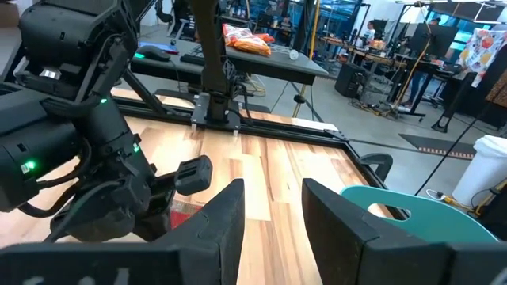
The depth at the teal basket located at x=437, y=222 is 0.339 metres.
With respect to the fingers, the teal basket is located on the right.
For the fingers to point right at the teal basket, the wrist-cam view says move down.
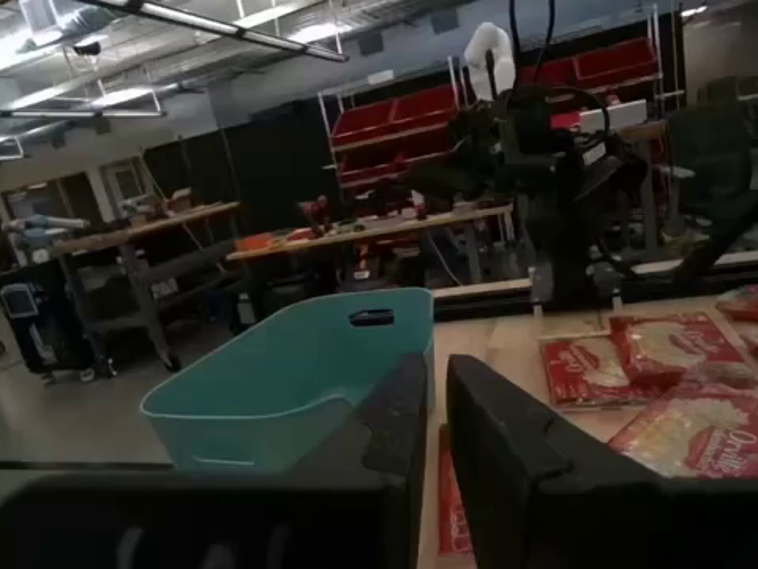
The depth at the red popcorn bag located at x=711, y=433 is 0.376 metres.
With respect to the fingers, the red popcorn bag located at x=711, y=433 is located on the right.
For the fingers to point right at the red popcorn bag located at x=711, y=433, the wrist-cam view says move down.
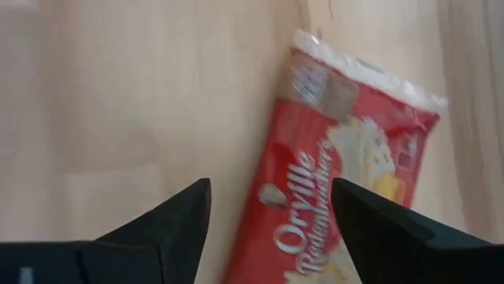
The depth at the packet located at x=354, y=121 is 0.150 metres.
With respect to the fingers, the packet located at x=354, y=121 is located on the right.
For the fingers to point right at the packet located at x=354, y=121, the wrist-cam view says move up.
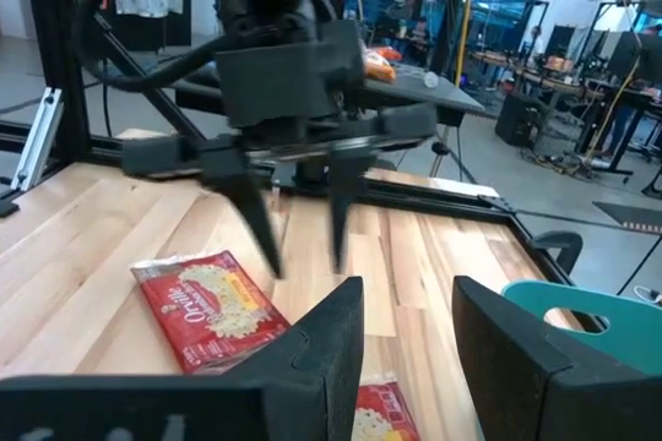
The depth at the red popcorn packet located at x=221, y=320 is 0.367 metres.
With respect to the fingers, the teal basket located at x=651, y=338 is located on the right.
For the fingers to point right at the teal basket, the wrist-cam view says move down.
